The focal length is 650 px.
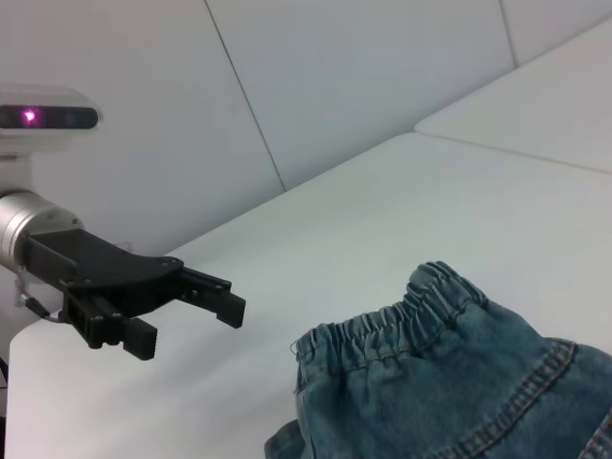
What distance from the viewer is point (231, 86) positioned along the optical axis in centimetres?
84.3

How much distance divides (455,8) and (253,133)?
33.2 centimetres

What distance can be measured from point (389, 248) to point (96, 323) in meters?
0.321

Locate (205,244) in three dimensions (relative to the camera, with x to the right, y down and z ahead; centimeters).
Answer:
(-12.8, 1.9, 82.8)

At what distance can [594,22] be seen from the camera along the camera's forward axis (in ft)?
3.318

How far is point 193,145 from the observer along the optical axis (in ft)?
2.776

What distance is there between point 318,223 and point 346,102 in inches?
9.21

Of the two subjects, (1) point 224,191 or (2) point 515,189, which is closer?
(2) point 515,189

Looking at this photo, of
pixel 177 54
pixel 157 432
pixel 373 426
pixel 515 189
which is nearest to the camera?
pixel 373 426

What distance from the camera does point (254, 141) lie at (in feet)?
2.874

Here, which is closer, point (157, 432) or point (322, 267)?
point (157, 432)

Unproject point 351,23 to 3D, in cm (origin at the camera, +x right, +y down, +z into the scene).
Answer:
(6.1, -27.4, 87.3)

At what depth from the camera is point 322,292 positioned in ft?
1.984

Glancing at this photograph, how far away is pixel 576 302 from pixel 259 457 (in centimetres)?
24.3

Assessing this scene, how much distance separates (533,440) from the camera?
34.4 cm

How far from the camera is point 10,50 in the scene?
73.9cm

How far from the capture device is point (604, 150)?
0.643m
